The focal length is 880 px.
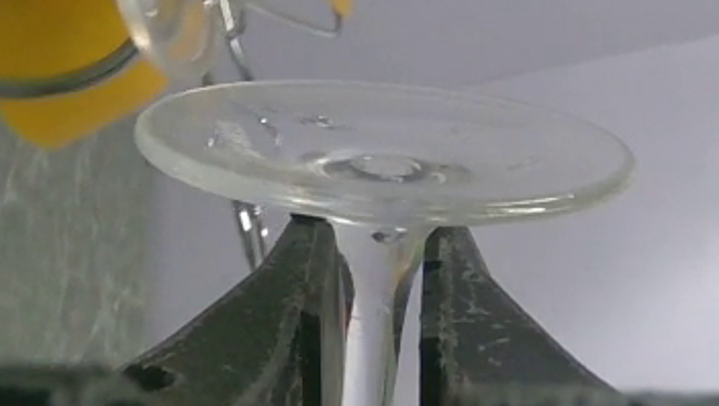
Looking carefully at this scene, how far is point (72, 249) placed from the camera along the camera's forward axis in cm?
85.0

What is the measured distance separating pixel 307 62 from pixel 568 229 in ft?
1.116

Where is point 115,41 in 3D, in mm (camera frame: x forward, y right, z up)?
(409, -111, 75)

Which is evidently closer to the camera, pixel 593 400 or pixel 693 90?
pixel 593 400

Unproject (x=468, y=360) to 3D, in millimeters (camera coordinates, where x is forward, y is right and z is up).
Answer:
(83, 10, -14)

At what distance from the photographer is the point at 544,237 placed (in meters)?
0.962

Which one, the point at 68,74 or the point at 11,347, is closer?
the point at 68,74

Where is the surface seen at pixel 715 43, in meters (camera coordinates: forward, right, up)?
(0.994, 0.420, 0.186)

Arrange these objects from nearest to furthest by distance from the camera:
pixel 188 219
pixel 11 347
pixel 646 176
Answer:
pixel 11 347
pixel 646 176
pixel 188 219

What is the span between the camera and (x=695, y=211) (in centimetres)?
93.1

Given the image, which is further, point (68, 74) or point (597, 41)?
point (597, 41)

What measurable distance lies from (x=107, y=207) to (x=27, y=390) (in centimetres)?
93.0

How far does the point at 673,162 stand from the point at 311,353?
941 mm

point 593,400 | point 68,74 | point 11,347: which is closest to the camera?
point 593,400

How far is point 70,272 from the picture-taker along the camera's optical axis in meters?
0.839

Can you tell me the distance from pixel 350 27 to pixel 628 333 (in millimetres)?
428

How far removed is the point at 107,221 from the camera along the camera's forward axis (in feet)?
3.048

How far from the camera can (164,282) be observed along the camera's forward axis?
1.047 metres

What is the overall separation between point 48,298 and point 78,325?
0.164 ft

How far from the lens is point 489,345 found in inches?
3.46

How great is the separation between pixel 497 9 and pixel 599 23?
12.8 cm

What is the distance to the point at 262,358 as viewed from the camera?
86 millimetres

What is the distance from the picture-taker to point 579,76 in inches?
40.24
